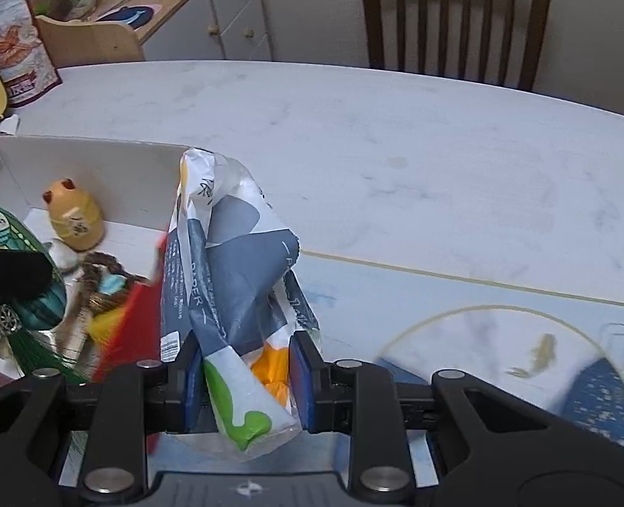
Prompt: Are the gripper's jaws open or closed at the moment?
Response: The jaws are partly open, with a packet between them.

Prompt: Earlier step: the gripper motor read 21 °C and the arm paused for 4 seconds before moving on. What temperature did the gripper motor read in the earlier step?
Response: 21 °C

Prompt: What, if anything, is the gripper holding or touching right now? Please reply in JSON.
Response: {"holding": "crumpled plastic packet", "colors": ["white", "blue-grey", "green", "orange"]}

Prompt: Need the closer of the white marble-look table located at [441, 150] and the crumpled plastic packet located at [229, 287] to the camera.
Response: crumpled plastic packet

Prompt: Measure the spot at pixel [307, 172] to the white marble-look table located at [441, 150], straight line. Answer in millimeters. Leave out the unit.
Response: 143

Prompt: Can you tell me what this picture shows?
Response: A black two-jawed gripper has a crumpled packet between its fingers over a white marble-look table, beside an open box of small trinkets and with a wooden chair back behind.

